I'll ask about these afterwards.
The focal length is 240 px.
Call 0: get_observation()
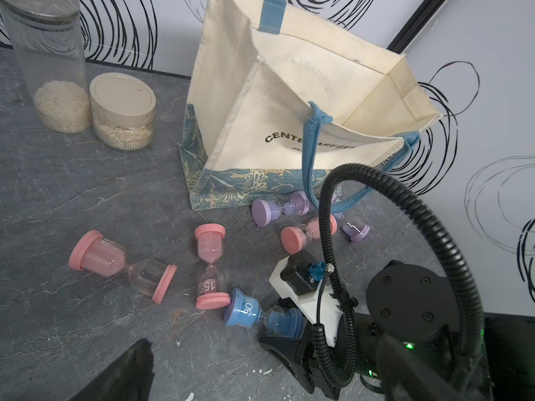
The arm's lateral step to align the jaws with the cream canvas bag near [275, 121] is 1.4 cm to the right.
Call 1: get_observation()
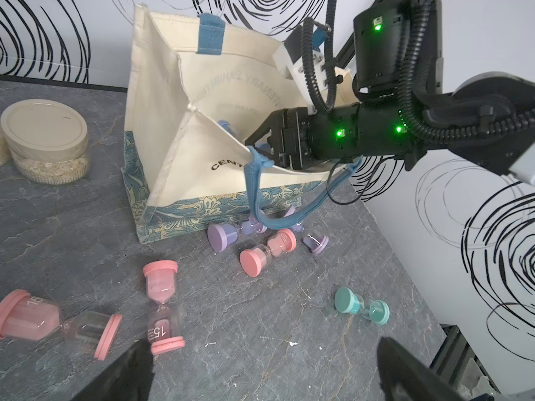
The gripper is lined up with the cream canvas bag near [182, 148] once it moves 7.8 cm to the left and 3.2 cm up.
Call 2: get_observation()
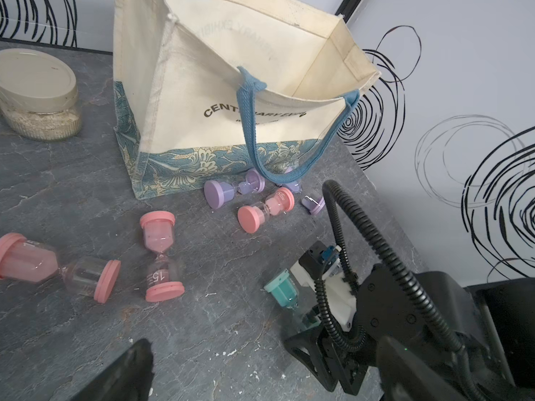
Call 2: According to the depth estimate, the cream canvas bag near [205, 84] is 25.3 cm from the camera.
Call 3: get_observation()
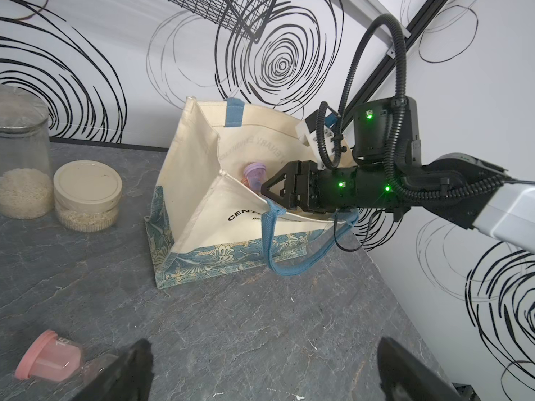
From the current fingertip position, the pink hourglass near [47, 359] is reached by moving 22.2 cm to the left, 15.1 cm down and 9.3 cm forward.
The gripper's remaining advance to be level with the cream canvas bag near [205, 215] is 19.2 cm.
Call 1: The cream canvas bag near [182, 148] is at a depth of 23.4 cm.
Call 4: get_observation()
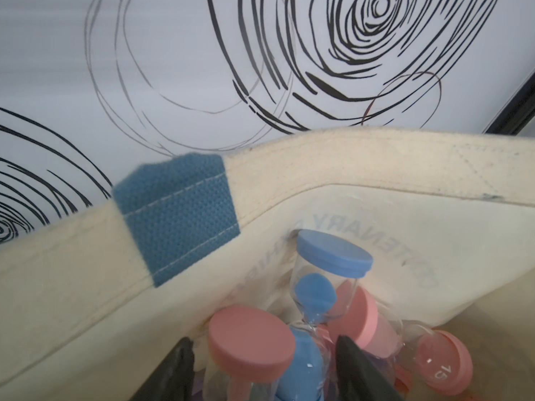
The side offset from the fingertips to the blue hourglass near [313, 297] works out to 3.0 cm to the right.
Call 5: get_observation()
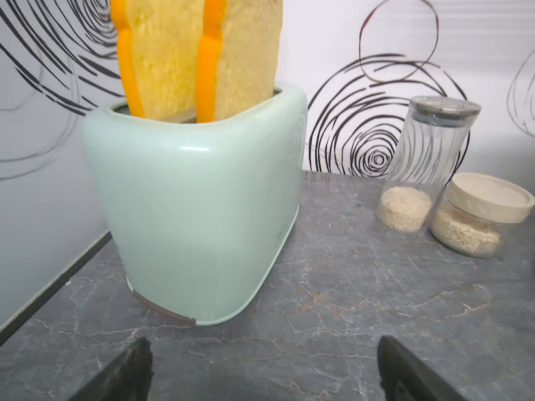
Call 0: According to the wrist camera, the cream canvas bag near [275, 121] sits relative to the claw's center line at 4.5 cm up.
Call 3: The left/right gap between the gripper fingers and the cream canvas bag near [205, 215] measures 6.9 cm to the left.
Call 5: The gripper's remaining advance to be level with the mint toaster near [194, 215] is 6.7 cm.
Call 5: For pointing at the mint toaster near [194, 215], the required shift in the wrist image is up.
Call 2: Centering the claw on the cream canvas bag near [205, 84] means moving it 6.1 cm to the left and 8.3 cm up.
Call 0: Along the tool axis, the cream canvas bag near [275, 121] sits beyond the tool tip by 24.1 cm.
